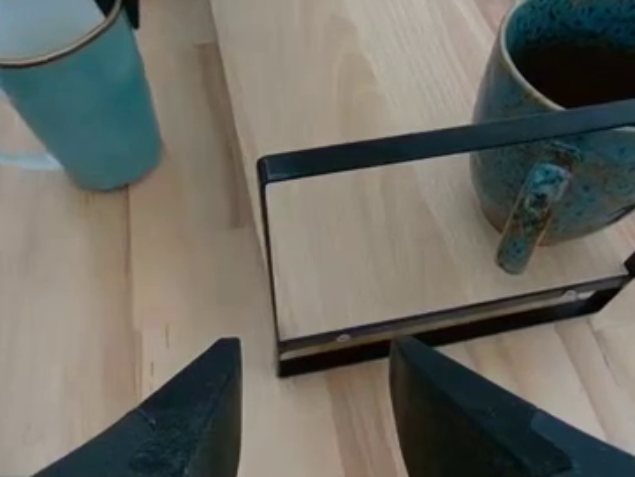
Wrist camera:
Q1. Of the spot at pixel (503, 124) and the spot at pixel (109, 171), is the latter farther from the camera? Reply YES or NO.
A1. YES

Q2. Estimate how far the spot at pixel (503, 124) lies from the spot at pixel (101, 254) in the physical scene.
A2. ~28.4 centimeters

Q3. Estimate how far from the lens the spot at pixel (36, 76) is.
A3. ~31.3 centimeters

